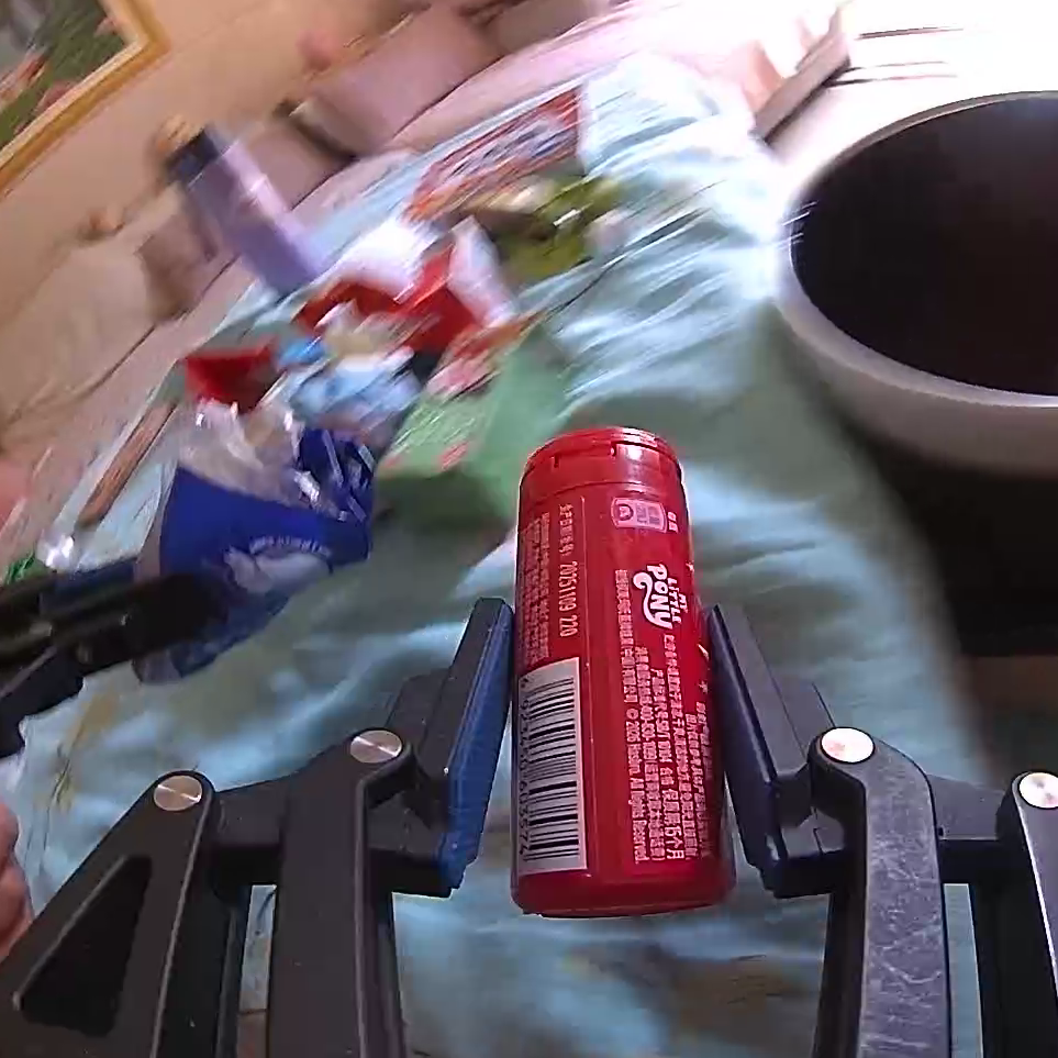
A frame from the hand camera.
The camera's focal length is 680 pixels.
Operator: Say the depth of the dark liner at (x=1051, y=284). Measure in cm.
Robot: Approximately 25.5 cm.
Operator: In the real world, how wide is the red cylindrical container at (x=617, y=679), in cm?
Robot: 3.1 cm
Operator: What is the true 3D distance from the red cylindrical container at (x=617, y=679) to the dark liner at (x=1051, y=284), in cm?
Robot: Around 28.2 cm.
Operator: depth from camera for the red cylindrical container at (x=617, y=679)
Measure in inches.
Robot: Depth: 3.7 in.
